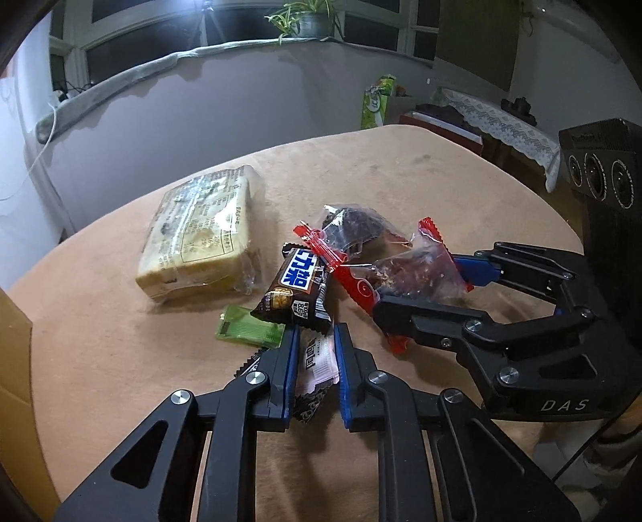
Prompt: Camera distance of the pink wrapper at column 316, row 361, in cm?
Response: 10.8 cm

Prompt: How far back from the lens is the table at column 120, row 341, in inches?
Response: 4.8 in

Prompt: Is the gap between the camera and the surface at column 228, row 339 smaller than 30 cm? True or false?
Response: true

